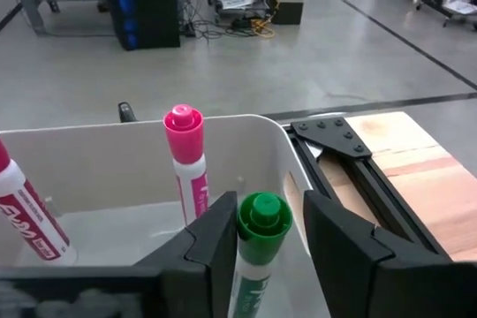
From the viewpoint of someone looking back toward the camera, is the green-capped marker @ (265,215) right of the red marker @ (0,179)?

no

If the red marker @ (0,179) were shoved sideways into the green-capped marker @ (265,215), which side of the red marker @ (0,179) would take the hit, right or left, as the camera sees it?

right

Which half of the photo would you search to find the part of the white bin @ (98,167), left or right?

left

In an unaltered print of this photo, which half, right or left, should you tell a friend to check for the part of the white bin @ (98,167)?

left

